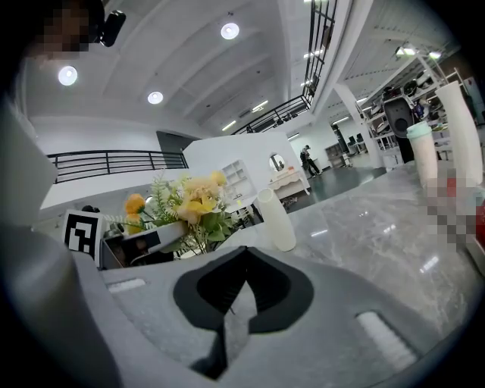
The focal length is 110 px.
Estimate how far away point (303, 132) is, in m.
5.070
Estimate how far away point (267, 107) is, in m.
7.500
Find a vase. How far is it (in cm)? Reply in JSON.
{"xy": [274, 219], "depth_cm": 33.2}
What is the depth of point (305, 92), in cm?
407.8
